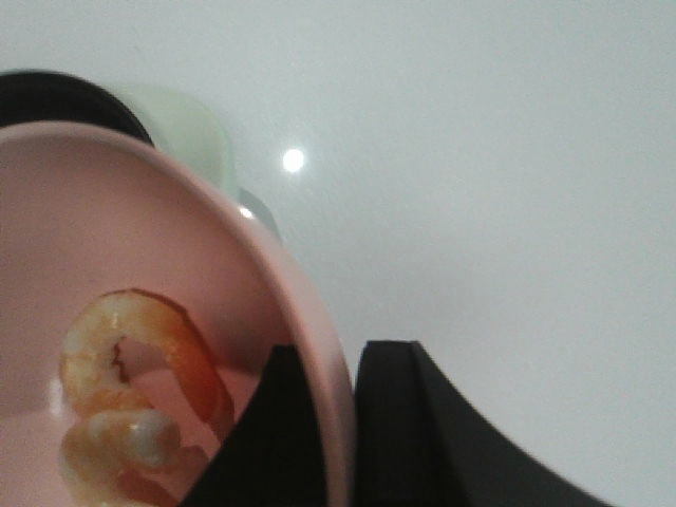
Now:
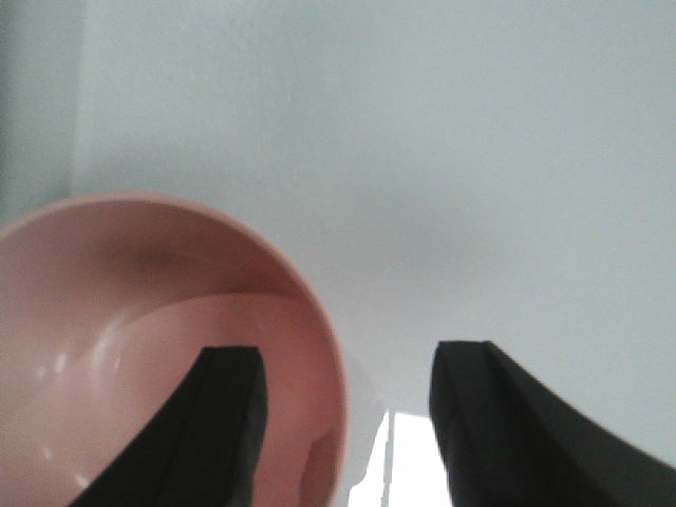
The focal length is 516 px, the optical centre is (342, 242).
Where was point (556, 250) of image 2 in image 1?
out of view
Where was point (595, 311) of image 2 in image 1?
out of view
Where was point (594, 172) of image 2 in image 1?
out of view
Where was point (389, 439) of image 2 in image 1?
out of view
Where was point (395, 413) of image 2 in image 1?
out of view
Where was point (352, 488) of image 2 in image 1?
out of view
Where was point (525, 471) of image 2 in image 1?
on the gripper
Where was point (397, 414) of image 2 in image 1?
out of view
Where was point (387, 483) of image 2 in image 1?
out of view
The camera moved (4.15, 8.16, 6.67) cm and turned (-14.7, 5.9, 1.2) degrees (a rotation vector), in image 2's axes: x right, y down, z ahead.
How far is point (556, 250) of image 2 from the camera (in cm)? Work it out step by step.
Match in image 1: out of view, so can't triangulate
Estimated depth ≈ 20.6 cm
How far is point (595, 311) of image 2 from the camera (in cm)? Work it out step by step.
Match in image 1: out of view, so can't triangulate
Estimated depth ≈ 20.5 cm
